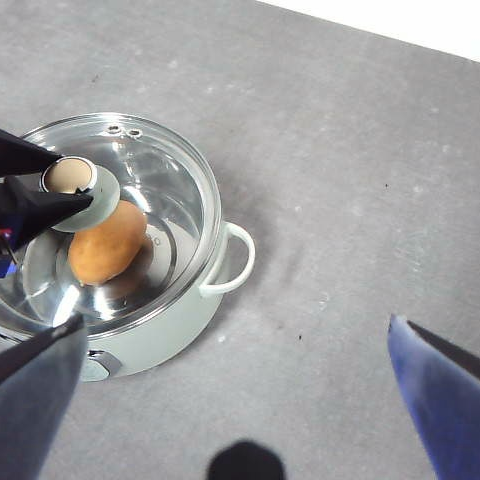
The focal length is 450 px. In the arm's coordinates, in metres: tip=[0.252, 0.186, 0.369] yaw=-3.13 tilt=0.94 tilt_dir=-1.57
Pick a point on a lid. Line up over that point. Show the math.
Lid: at (165, 177)
Spot straight below the gripper: (226, 467)
Error right in the image ≈ -0.071 m
Error up in the image ≈ 0.256 m
Image right, in the arm's axes = (cos(yaw), sin(yaw)) = (cos(-3.13), sin(-3.13)) = (-1.000, -0.012)
Image up, in the arm's axes = (-sin(yaw), cos(yaw)) = (0.012, -1.000)
Move = error right × image right + error up × image up = -0.071 × (-1.000, -0.012) + 0.256 × (0.012, -1.000) = (0.074, -0.255) m
Goal = tip + move = (0.252, 0.186) + (0.074, -0.255) = (0.326, -0.069) m
Distance to move = √(0.074² + (-0.255)²) = 0.266 m
Lined up before moving (within 0.02 m)? 0.266 ≥ 0.02, so no
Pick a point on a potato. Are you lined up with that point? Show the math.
Potato: at (103, 250)
Spot straight below the gripper: (226, 467)
Error right in the image ≈ -0.122 m
Error up in the image ≈ 0.170 m
Image right, in the arm's axes = (cos(yaw), sin(yaw)) = (cos(-3.13), sin(-3.13)) = (-1.000, -0.012)
Image up, in the arm's axes = (-sin(yaw), cos(yaw)) = (0.012, -1.000)
Move = error right × image right + error up × image up = -0.122 × (-1.000, -0.012) + 0.170 × (0.012, -1.000) = (0.124, -0.169) m
Goal = tip + move = (0.252, 0.186) + (0.124, -0.169) = (0.376, 0.017) m
Distance to move = √(0.124² + (-0.169)²) = 0.210 m
Lined up (within 0.02 m)? 0.210 ≥ 0.02, so no
